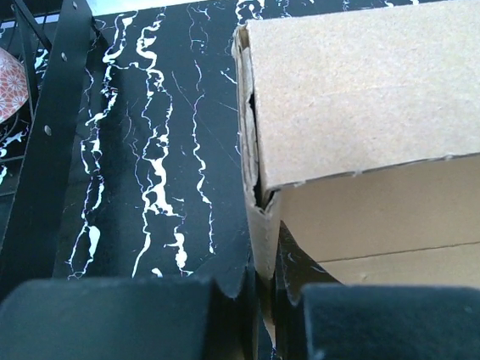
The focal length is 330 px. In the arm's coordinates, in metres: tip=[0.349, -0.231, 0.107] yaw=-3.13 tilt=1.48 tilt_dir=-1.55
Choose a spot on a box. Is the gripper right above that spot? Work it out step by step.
Box: pixel (391, 122)
Spot straight below the gripper: (268, 228)
Gap right in the image ≈ 0.030 m
Gap up in the image ≈ -0.020 m (measured in the arm's xy plane; from this camera angle, the point appears above the landing spot)
Image right, in the arm's axes = (cos(yaw), sin(yaw)) = (cos(-3.13), sin(-3.13)) = (-1.000, -0.012)
Image up, in the arm's axes = (-sin(yaw), cos(yaw)) = (0.012, -1.000)
Move = gap right * image right + gap up * image up = 0.030 * (-1.000, -0.012) + (-0.020) * (0.012, -1.000) = (-0.030, 0.020) m
Target = tip + move = (0.349, -0.231) + (-0.030, 0.020) = (0.319, -0.211) m
Length of the move = sqrt((-0.030)^2 + 0.020^2) = 0.036 m
Lined up (within 0.02 m)? 0.036 >= 0.02, so no
